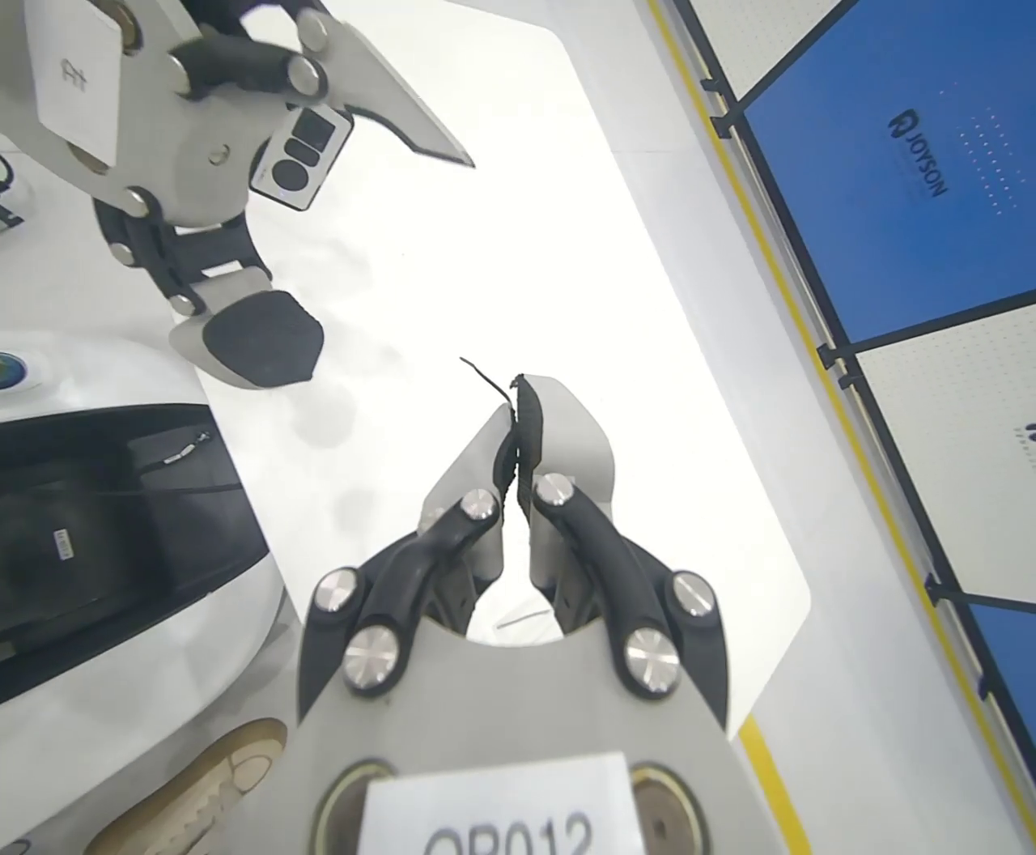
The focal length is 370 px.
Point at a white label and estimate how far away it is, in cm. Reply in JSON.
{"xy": [577, 806], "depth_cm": 4.4}
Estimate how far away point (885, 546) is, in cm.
177.7
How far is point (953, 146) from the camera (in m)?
1.431
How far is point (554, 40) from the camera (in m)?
0.562
